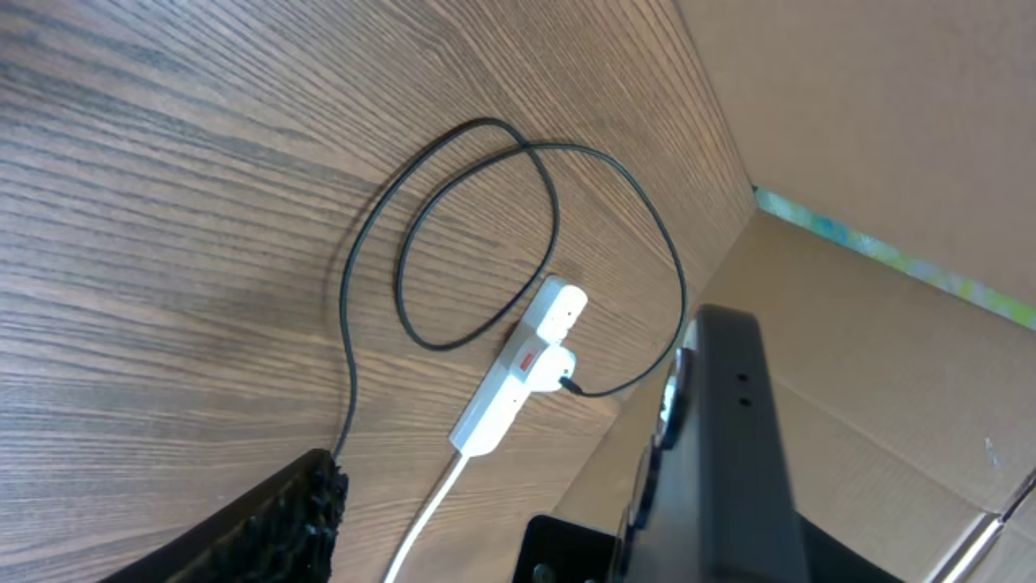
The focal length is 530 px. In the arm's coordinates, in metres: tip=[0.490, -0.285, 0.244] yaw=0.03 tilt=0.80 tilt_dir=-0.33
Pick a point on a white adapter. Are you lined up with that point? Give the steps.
White adapter: at (534, 363)
Spot straight below the gripper: (132, 97)
Offset right in the image ≈ 0.207 m
Offset up in the image ≈ -0.289 m
Image right, in the arm's axes = (cos(yaw), sin(yaw)) = (cos(0.03), sin(0.03)) = (1.000, 0.030)
Image up, in the arm's axes = (-sin(yaw), cos(yaw)) = (-0.030, 1.000)
Move = offset right × image right + offset up × image up = 0.207 × (1.000, 0.030) + (-0.289) × (-0.030, 1.000) = (0.216, -0.283) m
New position = tip + move = (0.490, -0.285) + (0.216, -0.283) = (0.706, -0.568) m
Length of the move = √(0.216² + (-0.283)²) = 0.356 m
Lined up (within 0.02 m)? 0.356 ≥ 0.02, so no
